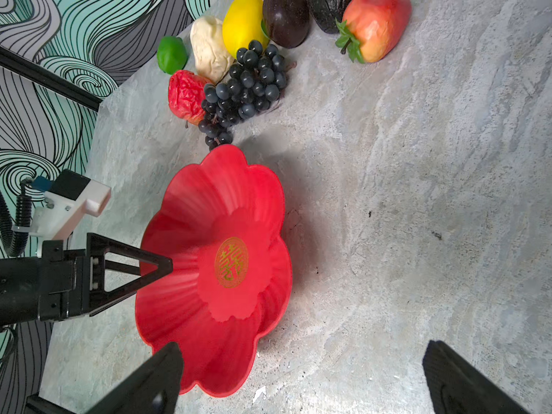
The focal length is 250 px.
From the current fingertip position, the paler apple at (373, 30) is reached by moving 68 mm to the right, 131 mm up and 221 mm forward.
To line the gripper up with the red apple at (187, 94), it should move 171 mm to the left and 76 mm up.
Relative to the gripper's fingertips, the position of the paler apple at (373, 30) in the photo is higher.
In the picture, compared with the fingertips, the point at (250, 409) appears lower.
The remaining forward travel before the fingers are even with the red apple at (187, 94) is 342 mm.
